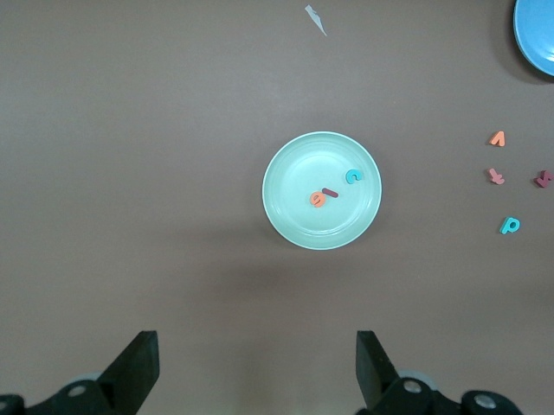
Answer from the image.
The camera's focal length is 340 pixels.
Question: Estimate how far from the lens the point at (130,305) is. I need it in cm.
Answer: About 62 centimetres.

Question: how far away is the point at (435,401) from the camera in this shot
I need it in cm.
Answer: About 10 centimetres.

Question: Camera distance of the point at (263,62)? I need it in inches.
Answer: About 21 inches.

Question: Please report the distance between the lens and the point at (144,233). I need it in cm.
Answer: About 60 centimetres.

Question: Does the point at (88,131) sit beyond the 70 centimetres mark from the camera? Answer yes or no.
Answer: No.

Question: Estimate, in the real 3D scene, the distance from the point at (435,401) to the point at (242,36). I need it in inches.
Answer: About 22 inches.

